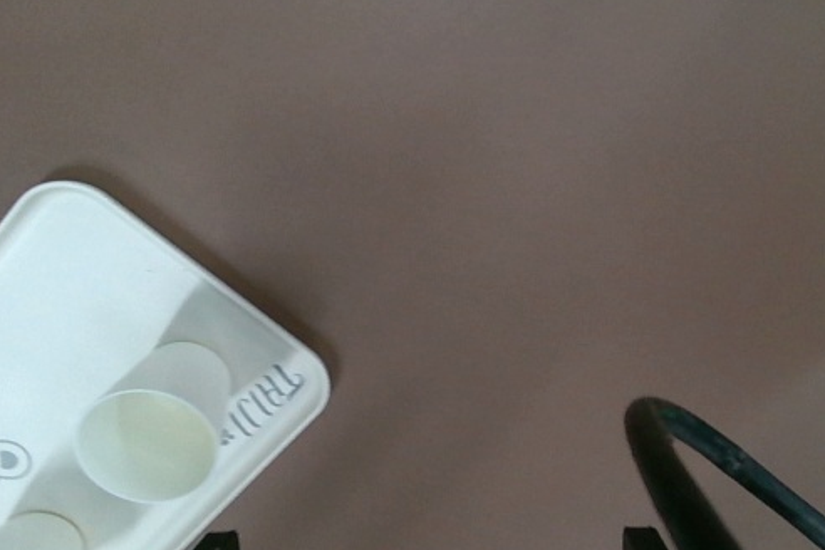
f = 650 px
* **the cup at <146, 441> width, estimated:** 98 mm
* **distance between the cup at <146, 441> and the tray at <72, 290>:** 111 mm
